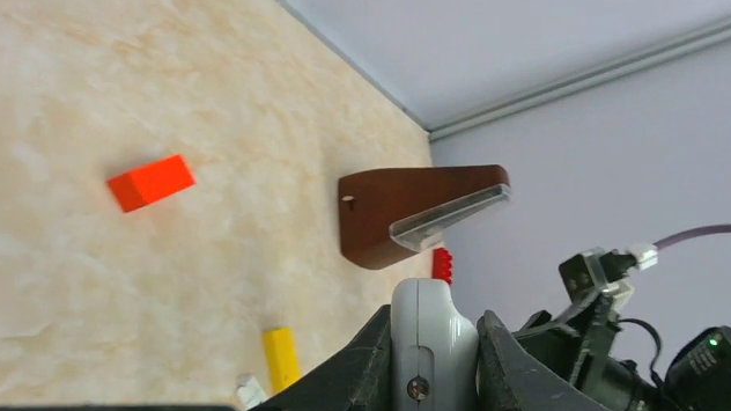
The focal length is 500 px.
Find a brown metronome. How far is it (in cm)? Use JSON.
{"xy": [401, 204], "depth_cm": 57.5}
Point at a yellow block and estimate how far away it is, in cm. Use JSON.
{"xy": [279, 340], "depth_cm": 44.5}
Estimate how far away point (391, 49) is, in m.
0.756
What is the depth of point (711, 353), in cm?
32.8
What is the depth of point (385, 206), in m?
0.581
